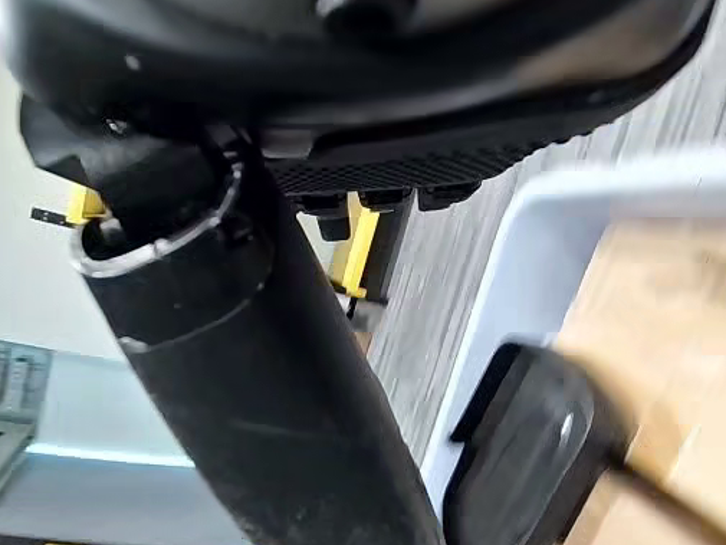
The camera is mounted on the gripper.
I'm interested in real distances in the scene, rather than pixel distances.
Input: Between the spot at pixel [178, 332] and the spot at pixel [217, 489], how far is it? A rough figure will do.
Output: approximately 3 cm
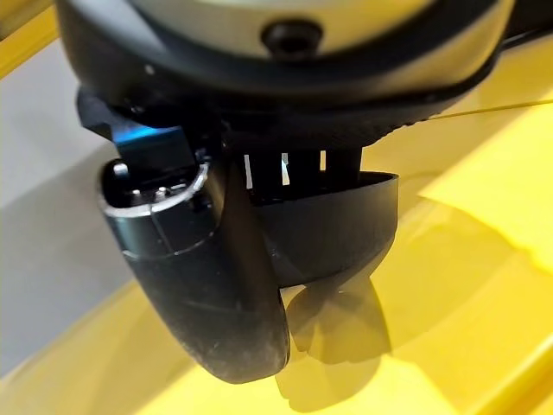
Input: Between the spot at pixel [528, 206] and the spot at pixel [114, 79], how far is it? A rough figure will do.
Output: approximately 14 cm
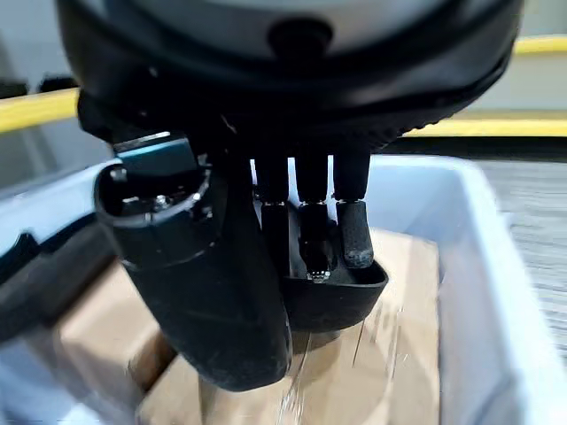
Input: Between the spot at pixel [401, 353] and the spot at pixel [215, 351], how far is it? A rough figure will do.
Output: approximately 15 cm
